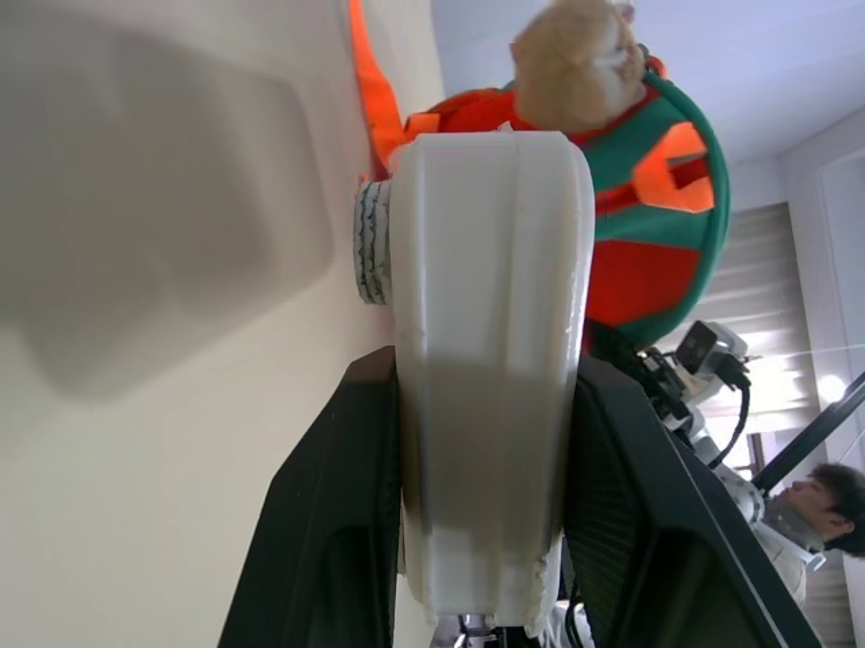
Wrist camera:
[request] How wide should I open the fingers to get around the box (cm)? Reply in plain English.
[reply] The span of the box from edge to edge is 2.4 cm.
